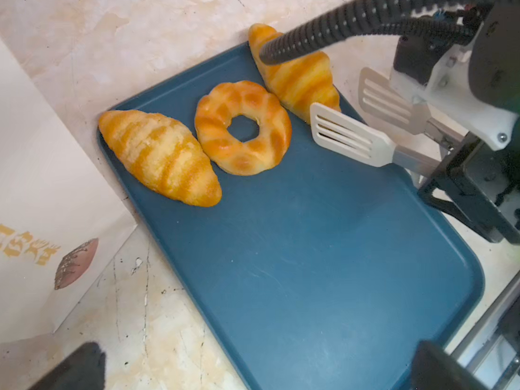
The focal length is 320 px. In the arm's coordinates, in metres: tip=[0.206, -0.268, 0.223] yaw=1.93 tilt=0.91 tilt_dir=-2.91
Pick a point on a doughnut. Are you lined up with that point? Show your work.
Doughnut: pixel (242, 98)
Where the gripper would land, going straight down: (215, 347)
Gap right in the picture ≈ 0.018 m
Gap up in the picture ≈ 0.229 m
Picture right, in the arm's axes = (cos(yaw), sin(yaw)) = (cos(1.93), sin(1.93)) = (-0.352, 0.936)
Picture up, in the arm's axes = (-sin(yaw), cos(yaw)) = (-0.936, -0.352)
Move = gap right · picture right + gap up · picture up = 0.018 · (-0.352, 0.936) + 0.229 · (-0.936, -0.352) = (-0.221, -0.064) m
New position = tip + move = (0.206, -0.268) + (-0.221, -0.064) = (-0.015, -0.332) m
Length of the move = √((-0.221)² + (-0.064)²) = 0.230 m
Lined up (within 0.02 m)? 0.230 ≥ 0.02, so no
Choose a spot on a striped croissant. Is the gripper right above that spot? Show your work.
Striped croissant: pixel (154, 145)
Where the gripper would land, going straight down: (215, 347)
Gap right in the picture ≈ -0.064 m
Gap up in the picture ≈ 0.154 m
Picture right, in the arm's axes = (cos(yaw), sin(yaw)) = (cos(1.93), sin(1.93)) = (-0.352, 0.936)
Picture up, in the arm's axes = (-sin(yaw), cos(yaw)) = (-0.936, -0.352)
Move = gap right · picture right + gap up · picture up = -0.064 · (-0.352, 0.936) + 0.154 · (-0.936, -0.352) = (-0.122, -0.114) m
New position = tip + move = (0.206, -0.268) + (-0.122, -0.114) = (0.084, -0.382) m
Length of the move = √((-0.122)² + (-0.114)²) = 0.167 m
Lined up (within 0.02 m)? 0.167 ≥ 0.02, so no
